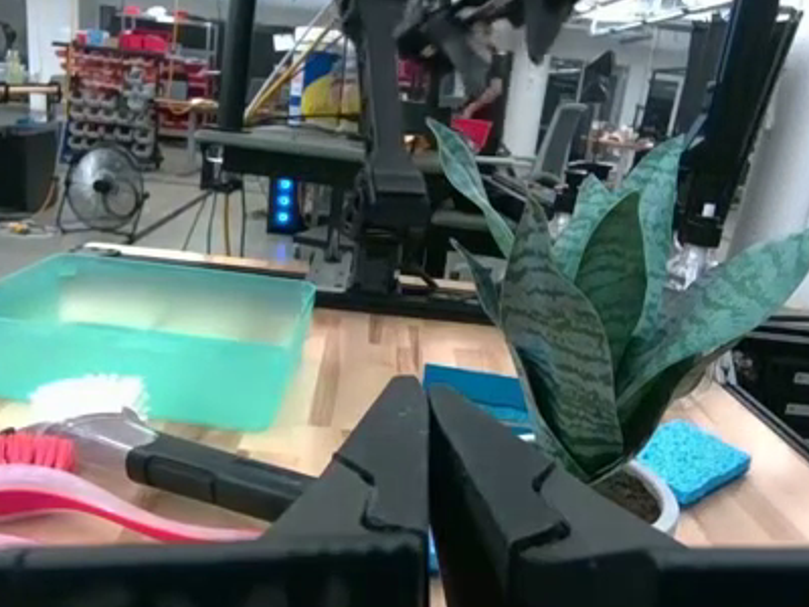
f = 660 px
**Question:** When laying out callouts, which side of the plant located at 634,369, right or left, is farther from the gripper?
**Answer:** right

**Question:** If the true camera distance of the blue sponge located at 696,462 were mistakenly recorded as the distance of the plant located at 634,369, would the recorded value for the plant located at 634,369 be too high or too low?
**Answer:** too high

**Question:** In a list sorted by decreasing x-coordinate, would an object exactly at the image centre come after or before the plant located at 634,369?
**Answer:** after

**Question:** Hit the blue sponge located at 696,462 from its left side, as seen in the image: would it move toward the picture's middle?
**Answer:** no

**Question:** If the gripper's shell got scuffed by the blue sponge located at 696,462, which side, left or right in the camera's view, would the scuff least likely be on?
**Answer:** left

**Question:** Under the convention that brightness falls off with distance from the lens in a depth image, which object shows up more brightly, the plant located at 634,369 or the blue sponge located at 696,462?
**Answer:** the plant

